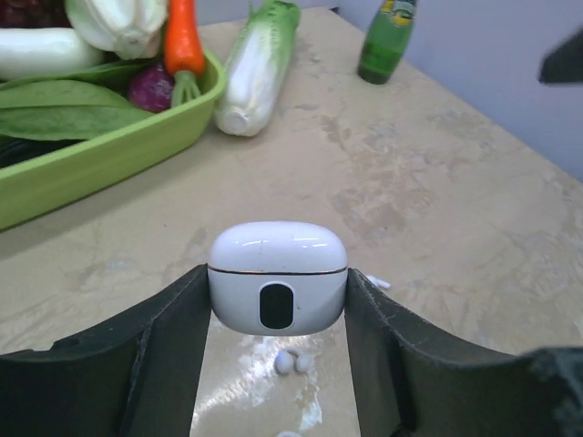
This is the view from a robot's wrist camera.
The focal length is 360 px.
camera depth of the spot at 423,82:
0.642m.
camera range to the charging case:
0.125m.
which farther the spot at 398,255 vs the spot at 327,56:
The spot at 327,56.
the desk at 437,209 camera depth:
0.446m.
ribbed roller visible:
No.
